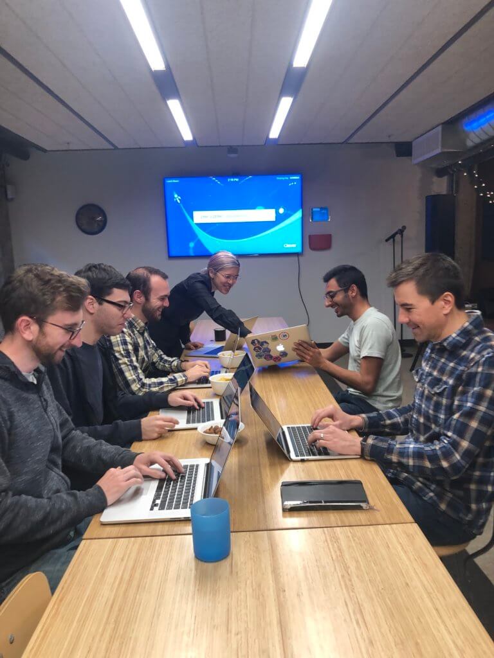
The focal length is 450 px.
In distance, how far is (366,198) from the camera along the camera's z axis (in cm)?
583

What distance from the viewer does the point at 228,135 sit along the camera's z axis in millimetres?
4828

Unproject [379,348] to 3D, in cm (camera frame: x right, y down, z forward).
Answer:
(66, 10, 227)

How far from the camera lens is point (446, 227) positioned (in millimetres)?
5559

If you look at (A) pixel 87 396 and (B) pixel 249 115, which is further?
(B) pixel 249 115

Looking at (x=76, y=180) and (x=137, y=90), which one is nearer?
(x=137, y=90)

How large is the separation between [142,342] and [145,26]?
1.68 metres

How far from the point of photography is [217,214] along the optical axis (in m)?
5.77

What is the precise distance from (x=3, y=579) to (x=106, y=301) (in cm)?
113

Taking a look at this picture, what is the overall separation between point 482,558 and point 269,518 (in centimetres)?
149

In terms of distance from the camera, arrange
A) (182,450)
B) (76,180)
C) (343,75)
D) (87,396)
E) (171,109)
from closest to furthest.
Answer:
(182,450), (87,396), (343,75), (171,109), (76,180)

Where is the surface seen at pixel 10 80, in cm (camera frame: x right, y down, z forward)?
(-160, -168, 306)

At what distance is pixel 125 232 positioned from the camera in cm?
578

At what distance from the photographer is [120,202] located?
18.7ft

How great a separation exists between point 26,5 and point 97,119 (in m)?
1.89

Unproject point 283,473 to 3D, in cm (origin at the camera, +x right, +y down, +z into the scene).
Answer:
(11, 44, 139)

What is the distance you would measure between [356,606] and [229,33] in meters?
2.71

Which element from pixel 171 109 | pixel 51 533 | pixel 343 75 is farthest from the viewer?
pixel 171 109

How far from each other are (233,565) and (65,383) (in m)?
1.13

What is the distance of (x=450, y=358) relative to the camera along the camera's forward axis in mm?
1467

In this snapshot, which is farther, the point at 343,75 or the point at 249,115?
the point at 249,115

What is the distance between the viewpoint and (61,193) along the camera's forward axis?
566 cm

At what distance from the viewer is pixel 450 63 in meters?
3.00
